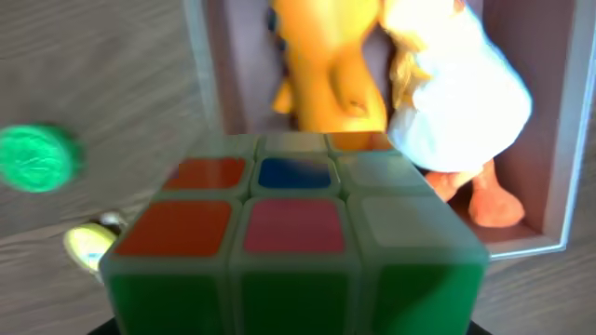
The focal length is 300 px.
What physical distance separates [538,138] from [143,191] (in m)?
0.290

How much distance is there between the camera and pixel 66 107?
0.236 m

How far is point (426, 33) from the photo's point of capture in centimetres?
17.6

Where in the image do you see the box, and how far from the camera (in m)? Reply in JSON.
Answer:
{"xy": [207, 65], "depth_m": 0.146}

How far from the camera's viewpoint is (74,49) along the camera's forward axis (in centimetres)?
22.4

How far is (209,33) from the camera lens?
0.149 metres

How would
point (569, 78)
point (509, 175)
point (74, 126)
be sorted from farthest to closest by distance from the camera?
point (74, 126), point (509, 175), point (569, 78)

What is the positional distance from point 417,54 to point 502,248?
0.134 meters

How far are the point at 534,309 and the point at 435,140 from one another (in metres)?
0.259

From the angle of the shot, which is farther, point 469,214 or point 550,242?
point 469,214

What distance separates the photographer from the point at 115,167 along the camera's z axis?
252 mm

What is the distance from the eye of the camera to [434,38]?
6.95 inches

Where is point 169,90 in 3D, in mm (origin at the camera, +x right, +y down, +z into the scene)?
(-101, -60, 235)

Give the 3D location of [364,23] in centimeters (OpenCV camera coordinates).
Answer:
(3.8, -8.3, 17.3)

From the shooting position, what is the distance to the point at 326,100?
0.589ft

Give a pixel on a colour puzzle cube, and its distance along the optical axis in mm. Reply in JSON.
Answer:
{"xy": [293, 234], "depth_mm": 53}

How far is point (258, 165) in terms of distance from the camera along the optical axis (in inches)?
3.04

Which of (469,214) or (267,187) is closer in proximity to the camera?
(267,187)

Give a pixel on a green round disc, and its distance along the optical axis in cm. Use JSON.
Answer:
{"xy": [37, 158], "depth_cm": 22.5}

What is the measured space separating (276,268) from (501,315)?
14.37 inches
